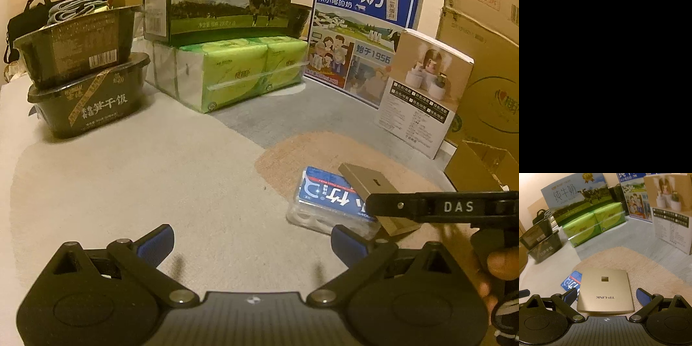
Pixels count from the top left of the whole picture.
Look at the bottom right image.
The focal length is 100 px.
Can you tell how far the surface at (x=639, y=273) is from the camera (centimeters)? 19.0 centimeters
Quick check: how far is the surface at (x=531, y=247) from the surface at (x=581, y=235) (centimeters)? 25.7 centimeters
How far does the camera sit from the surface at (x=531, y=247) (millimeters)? 373 millimeters
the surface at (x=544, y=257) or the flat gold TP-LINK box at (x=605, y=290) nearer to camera The flat gold TP-LINK box at (x=605, y=290)
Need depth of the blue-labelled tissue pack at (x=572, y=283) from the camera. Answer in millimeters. 184 millimeters
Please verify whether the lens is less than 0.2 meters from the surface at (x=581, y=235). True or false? False
